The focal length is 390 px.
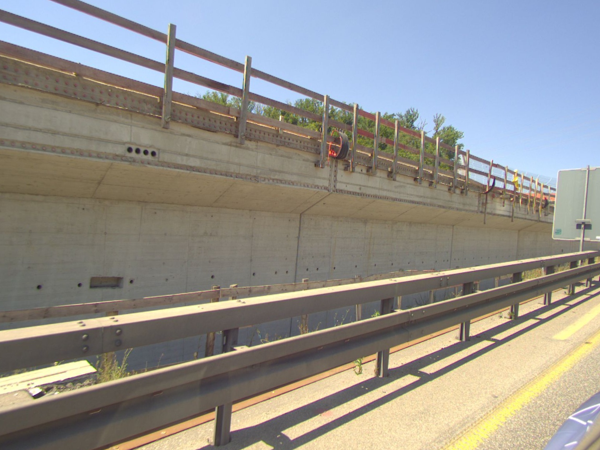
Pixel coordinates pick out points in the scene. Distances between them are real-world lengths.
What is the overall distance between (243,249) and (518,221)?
1912 cm

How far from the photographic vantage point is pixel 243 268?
30.3ft

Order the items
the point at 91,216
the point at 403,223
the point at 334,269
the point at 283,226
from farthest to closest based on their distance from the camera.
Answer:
1. the point at 403,223
2. the point at 334,269
3. the point at 283,226
4. the point at 91,216

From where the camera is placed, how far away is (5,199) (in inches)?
228

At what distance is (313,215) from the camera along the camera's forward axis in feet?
36.0

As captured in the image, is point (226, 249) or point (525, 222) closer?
point (226, 249)

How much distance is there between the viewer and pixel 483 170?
55.4 feet

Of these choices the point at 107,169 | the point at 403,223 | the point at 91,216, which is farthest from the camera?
the point at 403,223

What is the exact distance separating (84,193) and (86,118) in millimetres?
1434

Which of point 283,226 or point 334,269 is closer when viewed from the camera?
point 283,226

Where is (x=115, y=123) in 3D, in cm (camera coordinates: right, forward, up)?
(-296, 603, 157)

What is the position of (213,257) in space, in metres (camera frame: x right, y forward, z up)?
(-1.96, 8.65, -0.71)

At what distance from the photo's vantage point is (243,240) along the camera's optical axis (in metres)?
9.26

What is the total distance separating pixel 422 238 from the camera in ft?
51.7

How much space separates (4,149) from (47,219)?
61.1 inches

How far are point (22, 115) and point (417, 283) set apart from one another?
45.5ft

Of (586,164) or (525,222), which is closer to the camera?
(586,164)

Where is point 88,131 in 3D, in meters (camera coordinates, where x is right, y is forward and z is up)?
(-3.23, 5.72, 1.38)

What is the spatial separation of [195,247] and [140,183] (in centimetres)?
201

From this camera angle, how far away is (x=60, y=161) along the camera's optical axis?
5.60 meters

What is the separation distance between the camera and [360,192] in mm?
10815

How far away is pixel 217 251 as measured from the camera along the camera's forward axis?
8735 mm

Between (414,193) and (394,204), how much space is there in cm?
85
